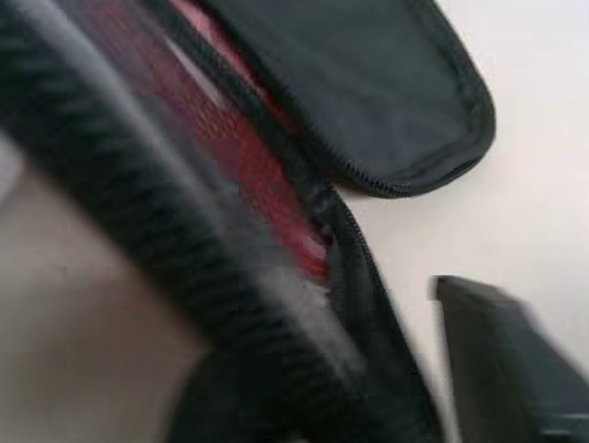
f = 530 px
The depth at the surface at x=310, y=133 is 165 millimetres.
Measured from the camera, the surface at x=283, y=0 is 198 millimetres away.
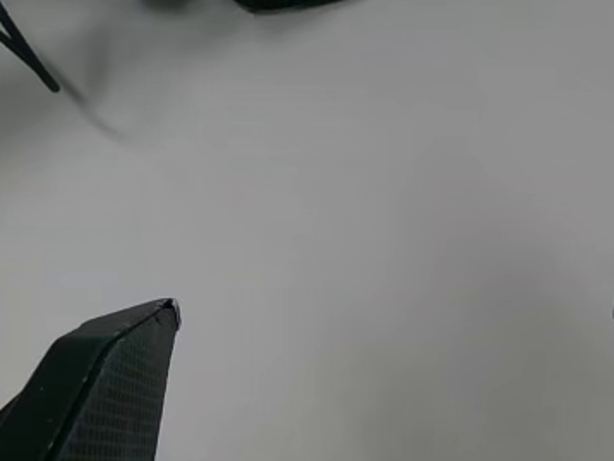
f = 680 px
The depth at the surface at x=105, y=98 is 365 millimetres.
Measured from the camera, the surface at x=398, y=11 is 415 millimetres away.
